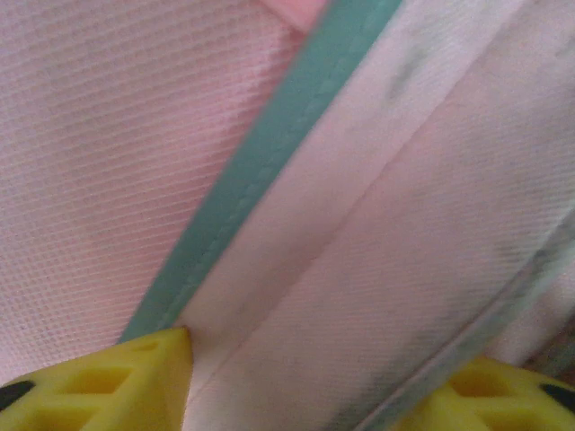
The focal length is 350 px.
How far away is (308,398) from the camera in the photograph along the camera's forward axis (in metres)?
0.08

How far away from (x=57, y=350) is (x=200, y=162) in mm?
82

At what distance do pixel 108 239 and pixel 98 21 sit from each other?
5.5cm

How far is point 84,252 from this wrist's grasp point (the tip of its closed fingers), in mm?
63

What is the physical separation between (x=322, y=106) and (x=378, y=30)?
1.7 centimetres

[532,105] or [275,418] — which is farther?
[275,418]

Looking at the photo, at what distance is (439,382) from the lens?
0.212 ft

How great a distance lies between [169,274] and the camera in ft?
0.29

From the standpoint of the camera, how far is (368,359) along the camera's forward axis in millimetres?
76

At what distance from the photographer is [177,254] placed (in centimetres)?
8.8

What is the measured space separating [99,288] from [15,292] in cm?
2.9

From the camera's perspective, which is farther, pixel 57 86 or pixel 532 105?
pixel 57 86

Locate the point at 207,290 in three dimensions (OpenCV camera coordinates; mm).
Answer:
(-18, 18, 88)

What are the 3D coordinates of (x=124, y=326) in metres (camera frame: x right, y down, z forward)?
(-0.047, 0.032, 0.105)

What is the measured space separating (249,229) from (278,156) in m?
0.02

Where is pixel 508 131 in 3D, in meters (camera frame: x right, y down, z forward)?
(0.042, -0.016, 0.065)

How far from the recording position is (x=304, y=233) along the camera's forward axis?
0.08 meters

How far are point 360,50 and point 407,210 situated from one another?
0.03 meters

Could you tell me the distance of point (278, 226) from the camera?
7.9 cm

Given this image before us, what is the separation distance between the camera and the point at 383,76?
6.7 cm

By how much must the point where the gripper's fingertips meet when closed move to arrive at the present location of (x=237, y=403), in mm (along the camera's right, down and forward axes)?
(-13, 16, 1)

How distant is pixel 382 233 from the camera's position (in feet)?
0.24

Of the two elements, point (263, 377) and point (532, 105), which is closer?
point (532, 105)

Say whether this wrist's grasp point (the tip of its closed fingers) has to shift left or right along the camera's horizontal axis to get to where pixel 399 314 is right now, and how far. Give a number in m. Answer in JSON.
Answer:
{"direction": "right", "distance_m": 0.024}
